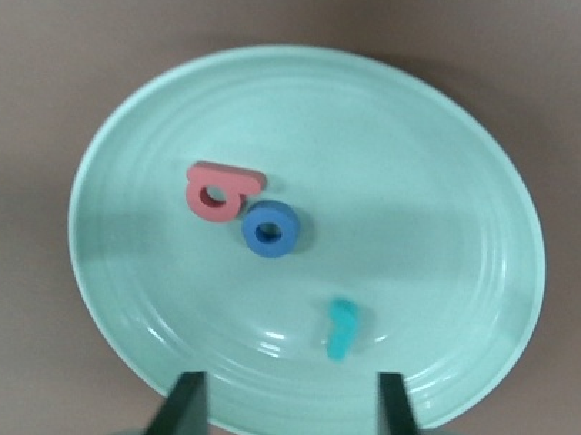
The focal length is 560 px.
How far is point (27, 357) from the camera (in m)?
0.307
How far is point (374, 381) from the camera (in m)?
0.273
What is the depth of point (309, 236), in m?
0.245
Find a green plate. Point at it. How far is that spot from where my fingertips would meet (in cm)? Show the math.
Where the fingertips would meet: pixel (290, 400), depth: about 16.4 cm
Green plate: pixel (434, 170), depth: about 22.2 cm
Forward = object depth - fingertip depth = 22.2 - 16.4 = 5.8 cm
Right of the fingertips: about 5.4 cm
Down from the fingertips: about -7.1 cm
Total distance = sqrt(forward^2 + right^2 + down^2) = sqrt(5.8^2 + 5.4^2 + (-7.1)^2) = 10.6 cm
